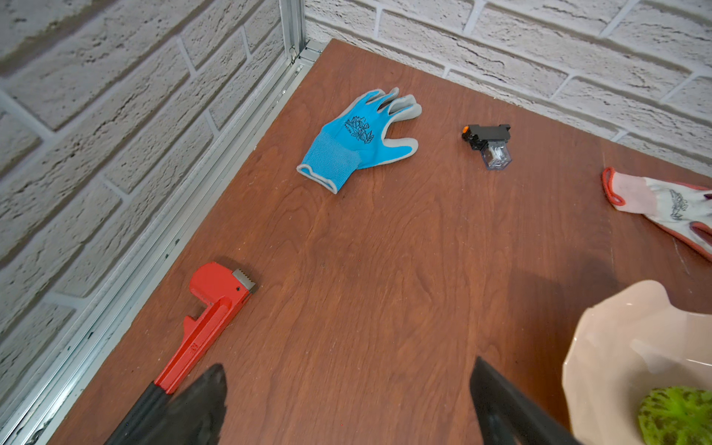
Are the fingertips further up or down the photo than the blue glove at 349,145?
Down
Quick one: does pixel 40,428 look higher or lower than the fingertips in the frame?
Lower
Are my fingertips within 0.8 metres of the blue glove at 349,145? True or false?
True
